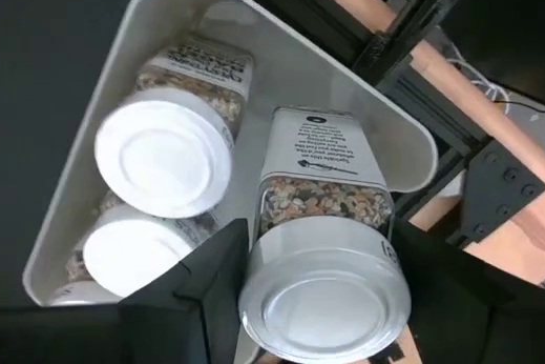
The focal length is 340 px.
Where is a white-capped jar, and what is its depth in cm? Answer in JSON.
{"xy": [167, 134], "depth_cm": 11.4}
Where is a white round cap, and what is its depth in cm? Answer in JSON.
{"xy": [83, 291], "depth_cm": 15.4}
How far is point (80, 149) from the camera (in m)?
0.14
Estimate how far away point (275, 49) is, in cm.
19.8
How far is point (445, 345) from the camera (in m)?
0.07
